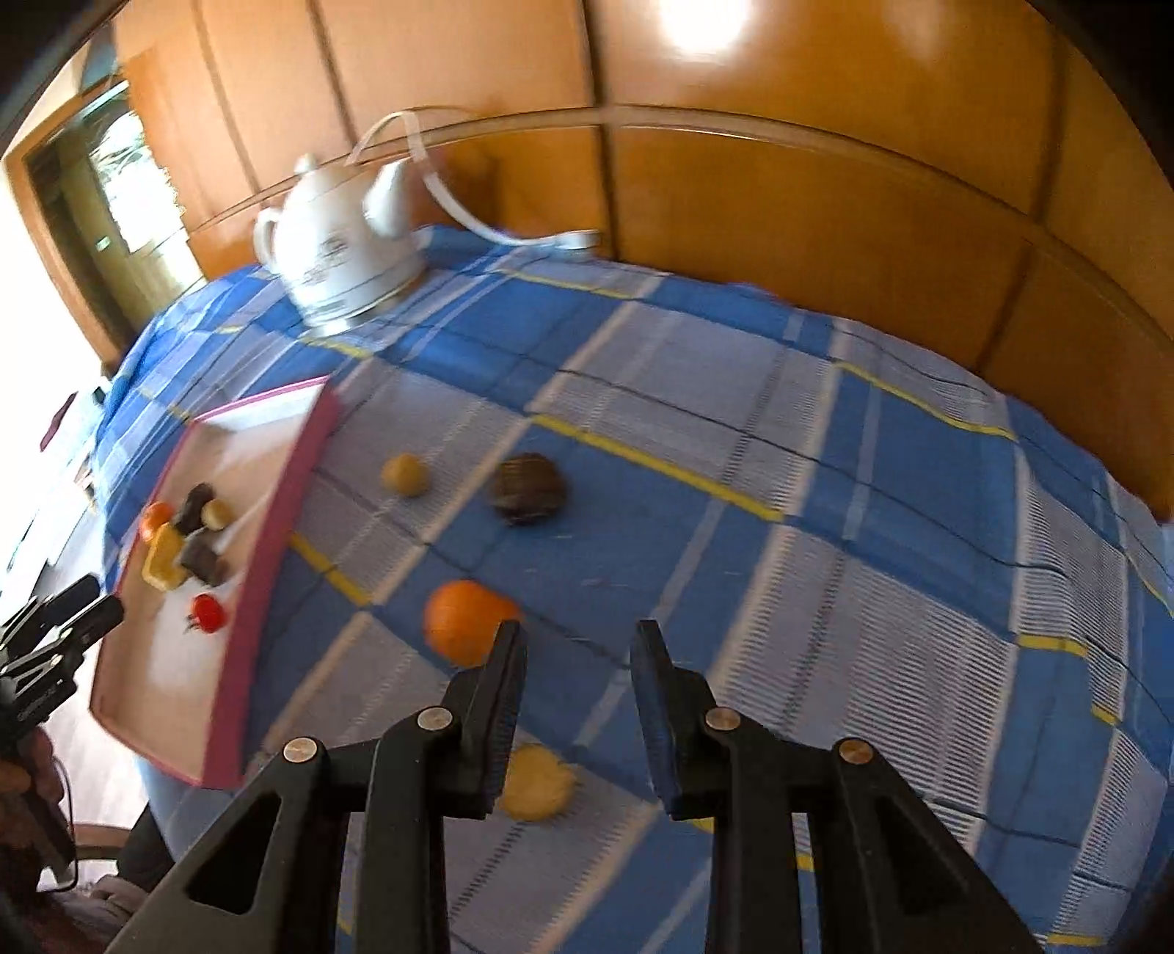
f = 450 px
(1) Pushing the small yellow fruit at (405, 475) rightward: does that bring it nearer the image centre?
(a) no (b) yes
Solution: b
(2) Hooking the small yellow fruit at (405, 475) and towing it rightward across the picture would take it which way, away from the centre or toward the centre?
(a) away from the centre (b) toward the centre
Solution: b
